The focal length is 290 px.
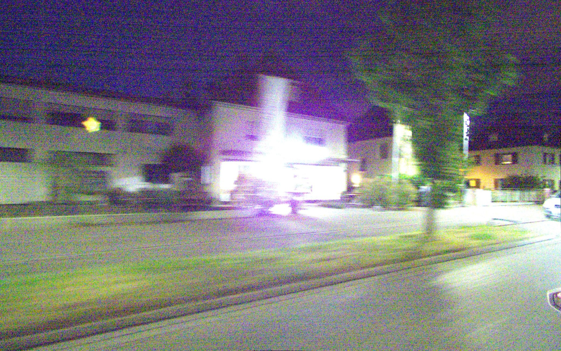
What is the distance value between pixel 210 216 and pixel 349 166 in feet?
73.1

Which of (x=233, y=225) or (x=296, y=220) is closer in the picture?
(x=233, y=225)

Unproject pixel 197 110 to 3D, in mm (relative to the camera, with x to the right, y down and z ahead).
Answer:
(-5640, -4269, 19013)

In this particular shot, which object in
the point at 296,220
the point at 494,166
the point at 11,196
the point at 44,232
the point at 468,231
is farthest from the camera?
the point at 494,166

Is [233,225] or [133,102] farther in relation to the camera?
[133,102]

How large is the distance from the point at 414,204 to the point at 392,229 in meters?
10.5

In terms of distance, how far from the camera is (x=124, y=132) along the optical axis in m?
17.5

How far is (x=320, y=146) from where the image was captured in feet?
67.0

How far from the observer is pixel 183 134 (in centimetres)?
1925

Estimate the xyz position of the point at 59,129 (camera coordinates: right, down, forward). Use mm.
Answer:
(-12424, -2581, 15989)

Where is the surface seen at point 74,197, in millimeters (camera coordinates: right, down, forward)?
(-6355, 578, 8802)

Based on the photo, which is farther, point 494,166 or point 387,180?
point 494,166

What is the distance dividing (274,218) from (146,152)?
11.8 meters

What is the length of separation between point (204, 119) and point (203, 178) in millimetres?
3657

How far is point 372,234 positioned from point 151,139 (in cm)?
1564

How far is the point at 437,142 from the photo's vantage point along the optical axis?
6967 mm

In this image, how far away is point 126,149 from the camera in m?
17.6

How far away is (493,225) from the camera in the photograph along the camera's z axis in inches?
355

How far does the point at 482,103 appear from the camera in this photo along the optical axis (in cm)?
763

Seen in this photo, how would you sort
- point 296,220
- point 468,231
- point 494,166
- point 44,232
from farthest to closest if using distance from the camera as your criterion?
point 494,166 → point 296,220 → point 468,231 → point 44,232

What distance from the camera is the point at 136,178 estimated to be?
17882 mm

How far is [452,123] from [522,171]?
34540 millimetres

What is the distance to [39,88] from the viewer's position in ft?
50.0
